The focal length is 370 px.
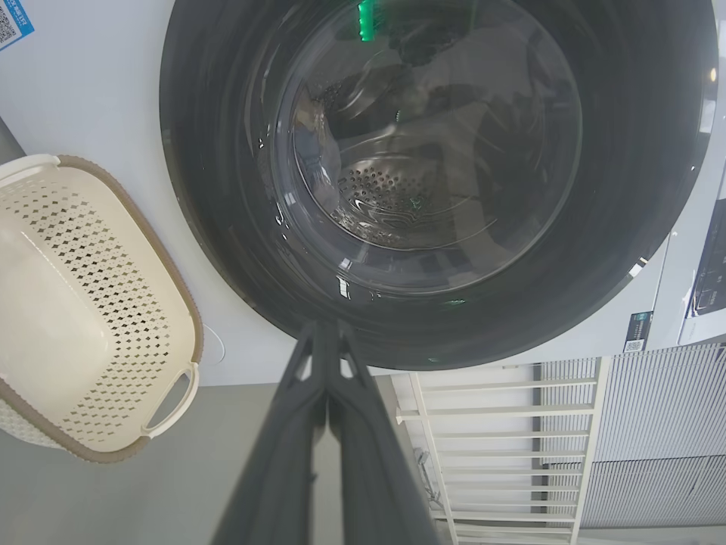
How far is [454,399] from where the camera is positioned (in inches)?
55.46

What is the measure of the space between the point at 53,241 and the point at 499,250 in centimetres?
51.7

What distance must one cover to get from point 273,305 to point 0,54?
0.383m

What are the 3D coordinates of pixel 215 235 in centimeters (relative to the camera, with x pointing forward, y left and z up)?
(37.4, 15.3, 3.8)

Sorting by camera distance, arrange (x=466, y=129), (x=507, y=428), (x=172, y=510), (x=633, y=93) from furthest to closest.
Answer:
1. (x=507, y=428)
2. (x=172, y=510)
3. (x=466, y=129)
4. (x=633, y=93)

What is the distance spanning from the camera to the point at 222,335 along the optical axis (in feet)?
1.705

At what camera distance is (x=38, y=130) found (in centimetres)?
36.9

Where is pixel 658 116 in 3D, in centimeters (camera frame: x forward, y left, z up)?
(28.4, -22.4, 11.8)

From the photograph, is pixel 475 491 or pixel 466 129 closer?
pixel 466 129

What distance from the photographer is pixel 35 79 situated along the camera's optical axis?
1.108ft

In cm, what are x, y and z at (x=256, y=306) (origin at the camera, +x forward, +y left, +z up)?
(41.0, 12.0, -3.9)

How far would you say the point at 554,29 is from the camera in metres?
0.286

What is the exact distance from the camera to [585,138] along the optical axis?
0.328 meters

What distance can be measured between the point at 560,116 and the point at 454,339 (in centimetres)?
23.9

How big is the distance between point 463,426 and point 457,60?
141.2 centimetres

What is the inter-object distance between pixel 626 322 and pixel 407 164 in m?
0.305

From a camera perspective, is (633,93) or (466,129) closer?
(633,93)

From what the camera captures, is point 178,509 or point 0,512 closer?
point 0,512

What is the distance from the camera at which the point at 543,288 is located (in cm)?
38.3

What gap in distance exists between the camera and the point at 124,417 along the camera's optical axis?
0.397 metres

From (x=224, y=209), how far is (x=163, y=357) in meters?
0.236

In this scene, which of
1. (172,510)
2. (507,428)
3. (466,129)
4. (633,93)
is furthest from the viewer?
(507,428)

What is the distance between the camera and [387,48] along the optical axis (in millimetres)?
317
